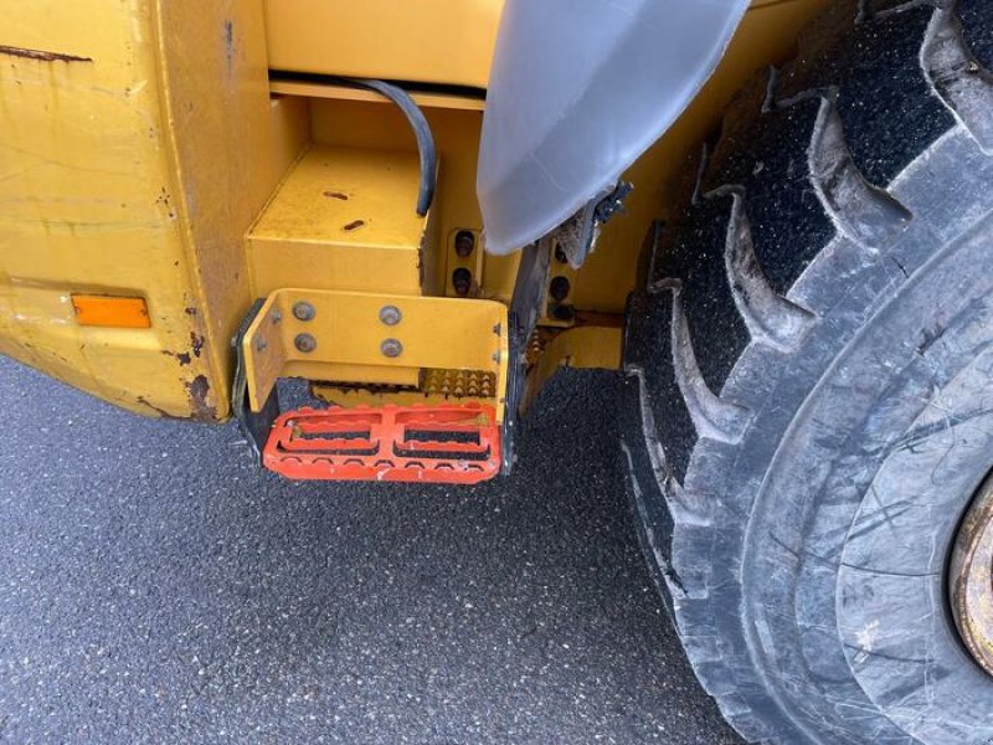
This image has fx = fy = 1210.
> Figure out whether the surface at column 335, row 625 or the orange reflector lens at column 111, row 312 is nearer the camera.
The orange reflector lens at column 111, row 312
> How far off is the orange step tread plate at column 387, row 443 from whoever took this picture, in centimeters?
177.9 cm
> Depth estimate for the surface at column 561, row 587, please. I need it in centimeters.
235.5 cm
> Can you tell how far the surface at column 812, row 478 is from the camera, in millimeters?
1589 mm
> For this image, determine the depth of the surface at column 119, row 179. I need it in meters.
1.511 m
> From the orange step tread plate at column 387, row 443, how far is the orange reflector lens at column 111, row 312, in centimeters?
43.1 cm
